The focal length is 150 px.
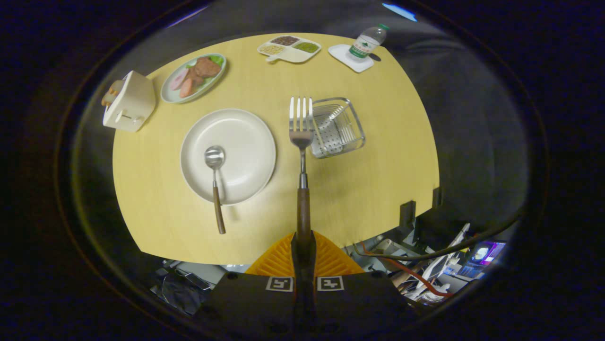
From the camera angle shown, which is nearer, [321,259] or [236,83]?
[321,259]

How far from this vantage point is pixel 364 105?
13.34 inches

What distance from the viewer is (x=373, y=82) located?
0.35m

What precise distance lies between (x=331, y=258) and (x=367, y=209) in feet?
0.92

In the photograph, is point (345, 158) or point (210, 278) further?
point (210, 278)

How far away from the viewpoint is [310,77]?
1.029 ft

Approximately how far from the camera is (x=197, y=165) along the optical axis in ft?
0.88

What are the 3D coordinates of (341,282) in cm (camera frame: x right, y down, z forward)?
(1.8, 6.1, 6.0)

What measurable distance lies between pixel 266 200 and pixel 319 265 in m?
0.23

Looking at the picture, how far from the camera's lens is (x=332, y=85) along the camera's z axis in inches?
12.76

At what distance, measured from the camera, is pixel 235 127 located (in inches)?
10.90

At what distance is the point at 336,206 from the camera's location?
0.33 m

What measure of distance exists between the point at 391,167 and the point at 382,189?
7.0 centimetres

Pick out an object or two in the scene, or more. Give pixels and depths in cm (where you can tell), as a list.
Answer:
- holder (338,127): 32.0 cm
- fork (301,137)
- spoon (215,182): 25.8 cm
- plate (246,137): 28.4 cm

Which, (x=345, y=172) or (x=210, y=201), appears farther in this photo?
(x=345, y=172)

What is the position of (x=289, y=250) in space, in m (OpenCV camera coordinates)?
(-0.013, 0.064, 0.105)

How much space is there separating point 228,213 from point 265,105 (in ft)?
0.91

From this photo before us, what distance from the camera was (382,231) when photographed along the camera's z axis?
0.35 metres
